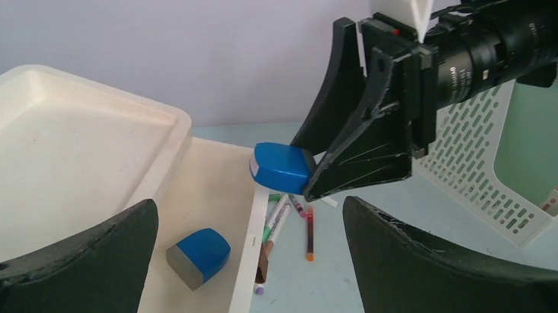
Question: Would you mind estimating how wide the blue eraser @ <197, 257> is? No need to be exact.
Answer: From the image, the width of the blue eraser @ <197, 257> is estimated at 54 mm.

